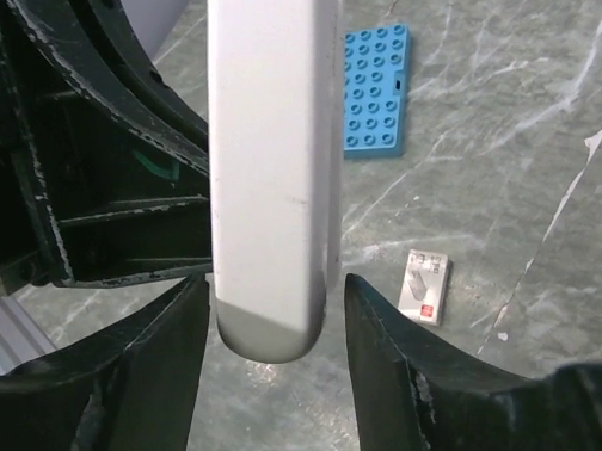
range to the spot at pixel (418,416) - 6.1 cm
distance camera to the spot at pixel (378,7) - 47.9 cm
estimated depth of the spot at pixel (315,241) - 11.7 cm
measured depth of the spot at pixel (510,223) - 36.0 cm
